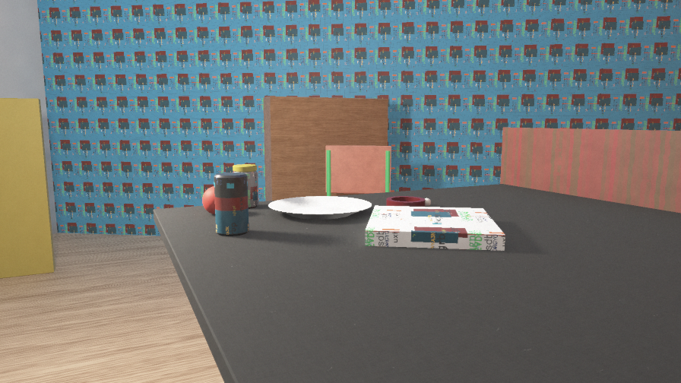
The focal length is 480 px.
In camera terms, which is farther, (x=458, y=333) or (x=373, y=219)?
(x=373, y=219)

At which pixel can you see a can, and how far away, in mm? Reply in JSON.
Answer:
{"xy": [231, 204], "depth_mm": 953}

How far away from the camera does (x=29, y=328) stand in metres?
2.37

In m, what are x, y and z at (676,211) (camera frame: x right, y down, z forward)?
(0.846, 0.051, 1.219)

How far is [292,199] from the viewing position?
128.9 centimetres

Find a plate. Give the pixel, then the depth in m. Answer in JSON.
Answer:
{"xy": [320, 207], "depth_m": 1.268}

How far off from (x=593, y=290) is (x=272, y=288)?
1.439 ft

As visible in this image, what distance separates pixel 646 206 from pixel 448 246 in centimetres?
74.9

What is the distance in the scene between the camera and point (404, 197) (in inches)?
51.55

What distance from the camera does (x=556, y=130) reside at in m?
1.53

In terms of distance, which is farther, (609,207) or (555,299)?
(609,207)

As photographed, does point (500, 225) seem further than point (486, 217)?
Yes

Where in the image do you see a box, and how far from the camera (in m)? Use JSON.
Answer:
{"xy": [433, 228], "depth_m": 0.901}

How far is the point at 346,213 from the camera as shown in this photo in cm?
111.5

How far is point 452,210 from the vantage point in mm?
1074

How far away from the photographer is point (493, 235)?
0.86 meters

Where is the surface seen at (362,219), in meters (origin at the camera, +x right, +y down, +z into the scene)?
(0.053, 0.065, 1.133)

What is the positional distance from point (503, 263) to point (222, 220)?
1.747 ft

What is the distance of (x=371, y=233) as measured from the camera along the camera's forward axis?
0.89m

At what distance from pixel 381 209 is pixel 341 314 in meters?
0.53
